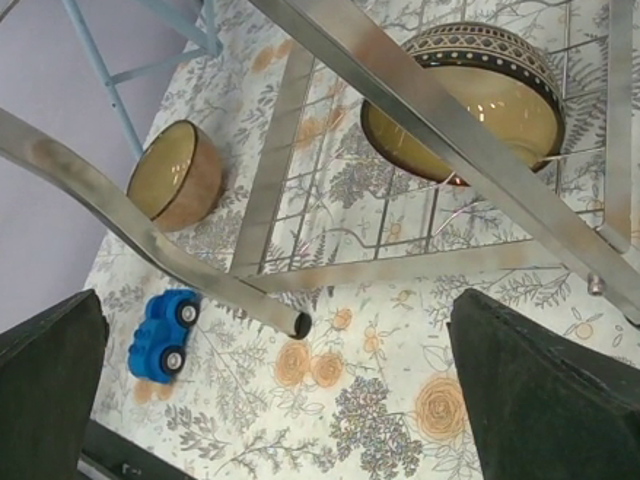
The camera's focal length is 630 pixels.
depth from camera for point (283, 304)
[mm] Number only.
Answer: 510
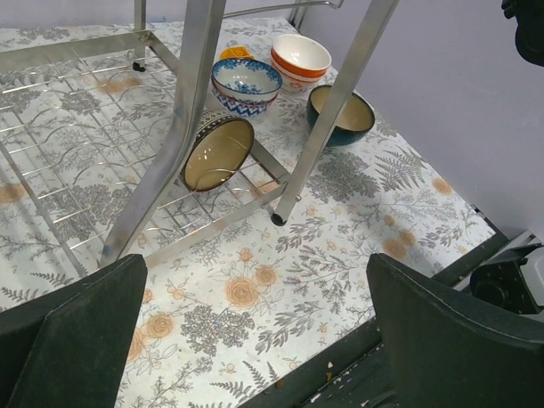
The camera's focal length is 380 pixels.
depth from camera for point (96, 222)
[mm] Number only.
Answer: 471
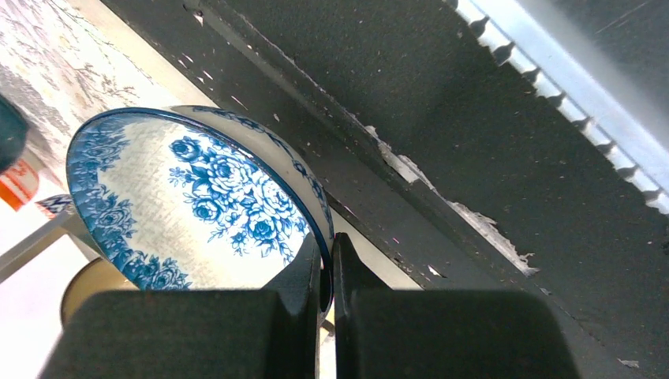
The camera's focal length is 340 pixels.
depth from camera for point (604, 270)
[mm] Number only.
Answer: 130
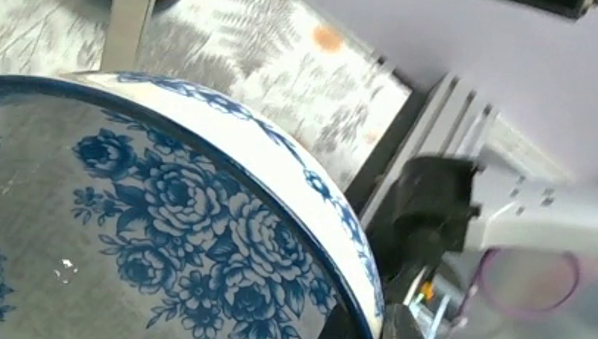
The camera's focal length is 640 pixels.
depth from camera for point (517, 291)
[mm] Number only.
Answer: 710
